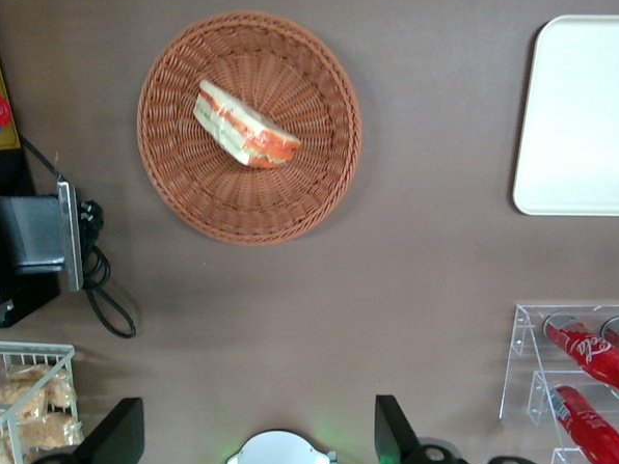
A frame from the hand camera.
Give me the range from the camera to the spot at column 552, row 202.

roughly 59.1 cm

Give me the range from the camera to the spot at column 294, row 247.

roughly 61.8 cm

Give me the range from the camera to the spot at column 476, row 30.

roughly 54.1 cm

